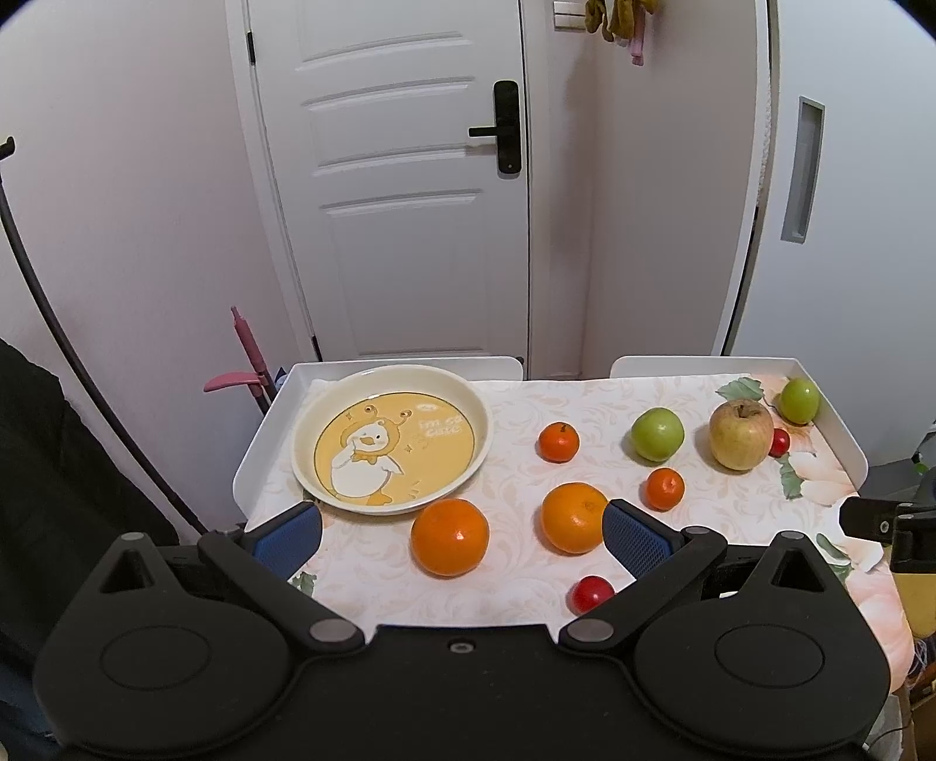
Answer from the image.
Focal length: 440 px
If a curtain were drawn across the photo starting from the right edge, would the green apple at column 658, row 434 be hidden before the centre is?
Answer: yes
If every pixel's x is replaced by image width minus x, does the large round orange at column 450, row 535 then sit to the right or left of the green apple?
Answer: right
